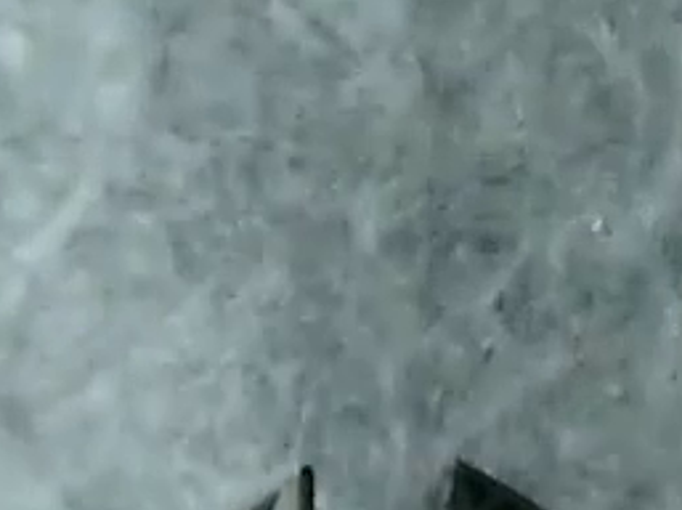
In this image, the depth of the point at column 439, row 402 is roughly 12 centimetres.
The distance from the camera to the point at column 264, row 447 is 13 centimetres.
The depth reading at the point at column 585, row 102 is 12 centimetres.
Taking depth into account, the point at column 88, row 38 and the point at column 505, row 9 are 4 centimetres apart.
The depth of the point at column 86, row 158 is 13 centimetres.
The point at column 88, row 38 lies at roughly 13 centimetres from the camera.
